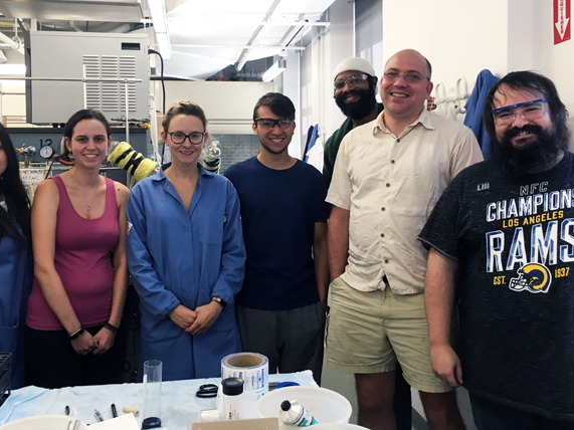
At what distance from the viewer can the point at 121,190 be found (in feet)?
6.68

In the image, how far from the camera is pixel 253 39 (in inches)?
241

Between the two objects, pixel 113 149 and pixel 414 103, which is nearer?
pixel 414 103

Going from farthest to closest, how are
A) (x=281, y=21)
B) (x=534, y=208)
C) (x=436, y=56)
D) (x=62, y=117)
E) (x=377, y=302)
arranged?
(x=281, y=21), (x=62, y=117), (x=436, y=56), (x=377, y=302), (x=534, y=208)

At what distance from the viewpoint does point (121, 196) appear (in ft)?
6.61

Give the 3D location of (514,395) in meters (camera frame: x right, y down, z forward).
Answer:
(0.66, 0.52, 1.43)

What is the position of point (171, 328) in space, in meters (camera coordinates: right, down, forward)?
(-0.45, 0.44, 1.85)

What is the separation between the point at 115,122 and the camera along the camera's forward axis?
126 inches

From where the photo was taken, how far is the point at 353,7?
5.20m

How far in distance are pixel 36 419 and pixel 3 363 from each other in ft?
1.03

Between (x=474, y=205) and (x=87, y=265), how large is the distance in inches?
55.7

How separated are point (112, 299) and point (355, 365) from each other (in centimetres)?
99

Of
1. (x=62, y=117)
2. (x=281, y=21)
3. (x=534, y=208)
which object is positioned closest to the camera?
(x=534, y=208)

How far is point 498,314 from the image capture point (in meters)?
1.45

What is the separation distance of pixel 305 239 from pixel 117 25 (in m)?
5.21

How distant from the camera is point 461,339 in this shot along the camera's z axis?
1586 millimetres

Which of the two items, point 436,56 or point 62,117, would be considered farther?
point 62,117

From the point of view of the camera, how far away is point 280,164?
2055 millimetres

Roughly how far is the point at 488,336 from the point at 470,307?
10 centimetres

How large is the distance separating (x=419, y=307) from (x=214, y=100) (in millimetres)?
6251

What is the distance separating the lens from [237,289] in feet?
6.23

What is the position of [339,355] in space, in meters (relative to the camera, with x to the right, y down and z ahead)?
(0.20, 0.53, 1.85)

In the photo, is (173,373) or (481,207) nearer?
(481,207)
